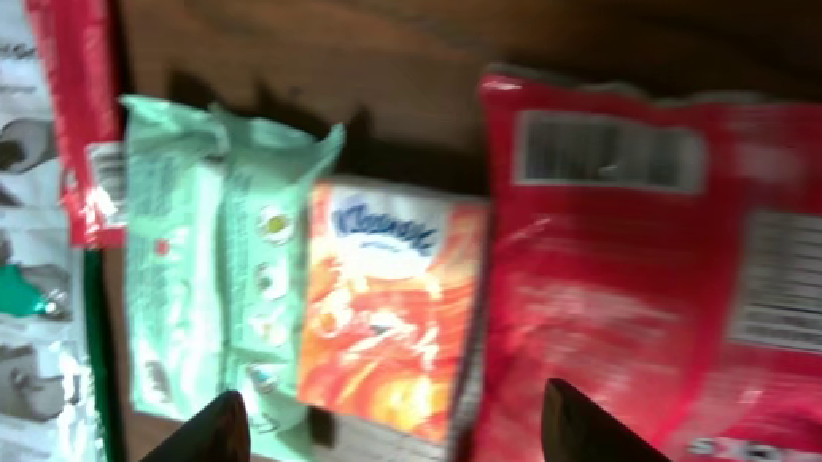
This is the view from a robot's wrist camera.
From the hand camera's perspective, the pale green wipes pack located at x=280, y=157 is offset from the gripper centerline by 1.1 inches up.
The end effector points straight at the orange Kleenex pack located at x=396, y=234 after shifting 0.1 inches to the right and 0.5 inches up.
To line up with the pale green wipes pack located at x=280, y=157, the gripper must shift left.
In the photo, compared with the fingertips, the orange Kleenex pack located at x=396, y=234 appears higher.
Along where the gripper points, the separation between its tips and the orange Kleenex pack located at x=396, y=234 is 2.4 inches.
